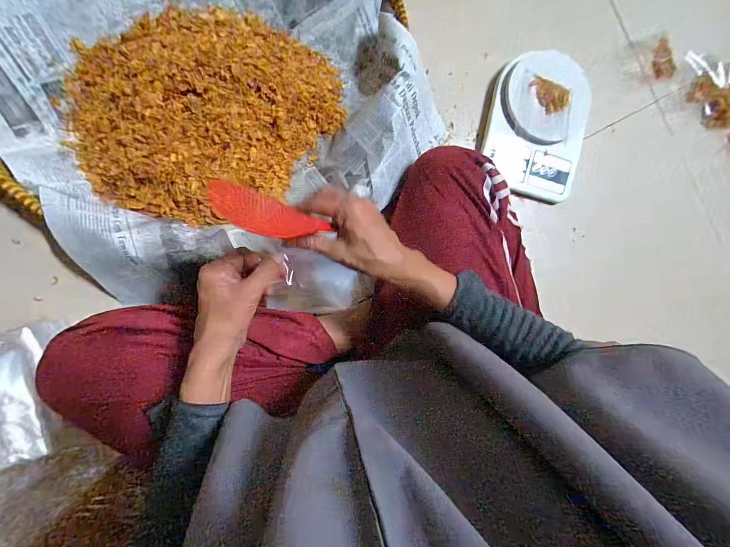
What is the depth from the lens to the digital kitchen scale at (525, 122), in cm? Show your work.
Edge pixels: (555, 50), (517, 193)
True span across the view ~ 24.0 cm
Apparent span = sqrt((555 - 517)**2 + (193 - 50)**2) = 148 px
Focal length ~ 330 px
Distance = focal length * true span / apparent span = 330 * 24.0 / 148 = 53.5 cm
